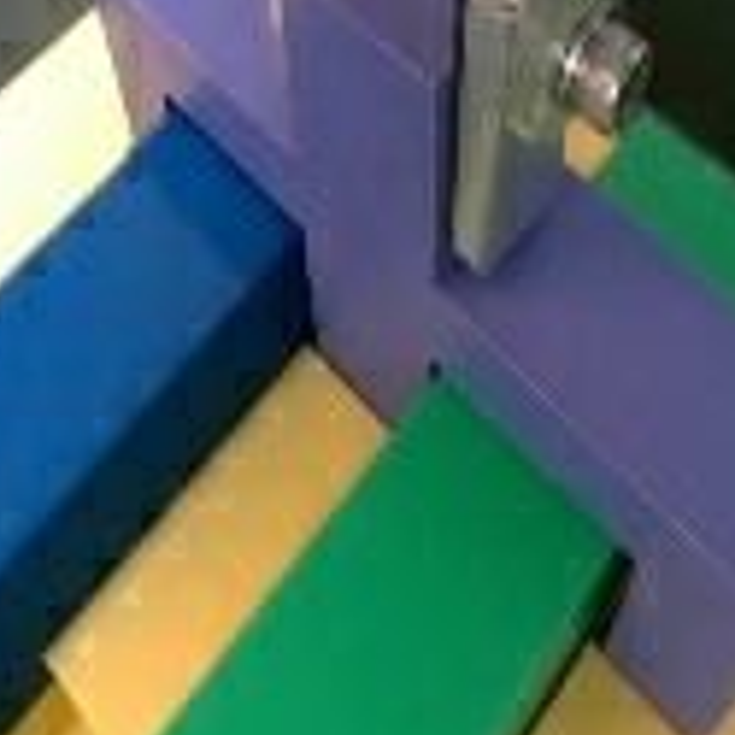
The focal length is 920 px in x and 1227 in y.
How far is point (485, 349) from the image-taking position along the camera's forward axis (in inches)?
5.70

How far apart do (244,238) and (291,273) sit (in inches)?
0.42

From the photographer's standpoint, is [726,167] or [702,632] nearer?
[702,632]

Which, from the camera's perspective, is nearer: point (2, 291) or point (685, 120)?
point (2, 291)

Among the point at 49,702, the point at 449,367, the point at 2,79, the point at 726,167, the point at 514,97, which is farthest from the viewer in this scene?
the point at 2,79

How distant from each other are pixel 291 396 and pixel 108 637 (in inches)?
1.96

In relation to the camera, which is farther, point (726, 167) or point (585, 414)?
point (726, 167)

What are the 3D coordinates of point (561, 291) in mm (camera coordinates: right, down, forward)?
(31, -9, 146)

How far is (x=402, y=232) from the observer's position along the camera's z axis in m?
0.145

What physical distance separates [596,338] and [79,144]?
13.6 centimetres

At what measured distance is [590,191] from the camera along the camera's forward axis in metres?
0.155

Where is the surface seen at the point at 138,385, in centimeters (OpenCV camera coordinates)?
(-4.0, 0.2, 16.2)

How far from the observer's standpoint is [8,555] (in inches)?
5.92

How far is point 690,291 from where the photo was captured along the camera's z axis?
146mm

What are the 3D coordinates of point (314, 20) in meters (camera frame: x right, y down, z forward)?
(-0.008, -0.038, 0.134)

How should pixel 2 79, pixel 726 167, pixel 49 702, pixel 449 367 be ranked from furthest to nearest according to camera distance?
1. pixel 2 79
2. pixel 726 167
3. pixel 49 702
4. pixel 449 367

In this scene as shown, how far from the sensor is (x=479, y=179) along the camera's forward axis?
0.128 m

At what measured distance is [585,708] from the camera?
0.165 m

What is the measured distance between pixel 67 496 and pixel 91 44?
0.113m

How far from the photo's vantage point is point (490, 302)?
5.74 inches

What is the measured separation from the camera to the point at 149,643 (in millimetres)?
170

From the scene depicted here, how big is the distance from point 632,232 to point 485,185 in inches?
1.42

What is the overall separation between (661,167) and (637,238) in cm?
3.3
